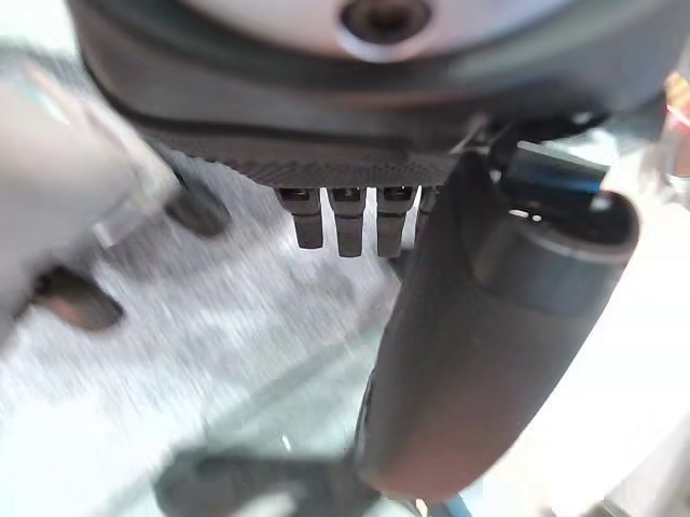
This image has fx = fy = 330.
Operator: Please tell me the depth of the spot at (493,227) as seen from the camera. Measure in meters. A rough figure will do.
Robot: 0.05 m
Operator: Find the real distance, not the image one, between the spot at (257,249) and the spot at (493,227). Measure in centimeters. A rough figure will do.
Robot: 57 cm
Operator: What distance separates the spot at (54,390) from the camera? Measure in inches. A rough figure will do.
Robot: 21 in
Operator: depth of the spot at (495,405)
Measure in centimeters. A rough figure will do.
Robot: 7 cm
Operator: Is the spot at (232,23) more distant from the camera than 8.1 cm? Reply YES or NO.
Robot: NO
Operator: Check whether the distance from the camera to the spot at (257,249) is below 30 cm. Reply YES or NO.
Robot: NO
